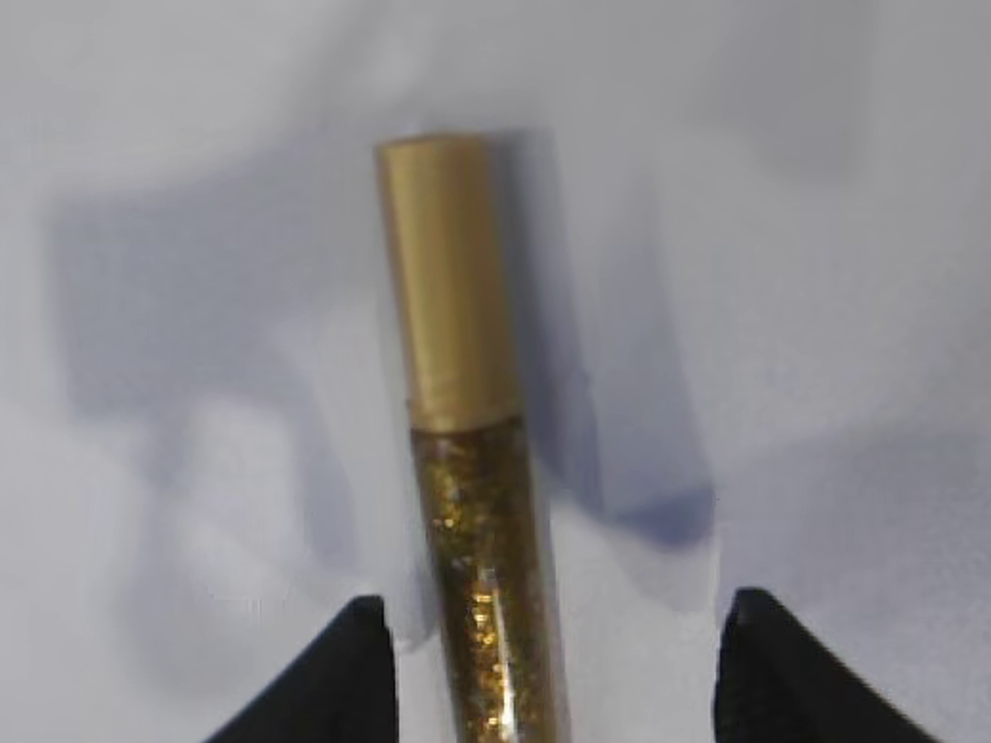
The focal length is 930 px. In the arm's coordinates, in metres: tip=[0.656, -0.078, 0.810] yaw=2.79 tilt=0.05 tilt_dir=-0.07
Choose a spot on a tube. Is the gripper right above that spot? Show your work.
Tube: at (476, 575)
Going straight down, the gripper lands at: (551, 619)
Gap right in the picture ≈ -0.009 m
Gap up in the picture ≈ 0.010 m
Picture right, in the arm's axes = (cos(yaw), sin(yaw)) = (cos(2.79), sin(2.79)) = (-0.939, 0.344)
Picture up, in the arm's axes = (-sin(yaw), cos(yaw)) = (-0.344, -0.939)
Move = gap right * picture right + gap up * picture up = -0.009 * (-0.939, 0.344) + 0.010 * (-0.344, -0.939) = (0.005, -0.012) m
Target = tip + move = (0.656, -0.078) + (0.005, -0.012) = (0.661, -0.090) m
Distance to move = sqrt(0.005^2 + (-0.012)^2) = 0.013 m
Lined up (within 0.02 m)? 0.013 < 0.02, so yes
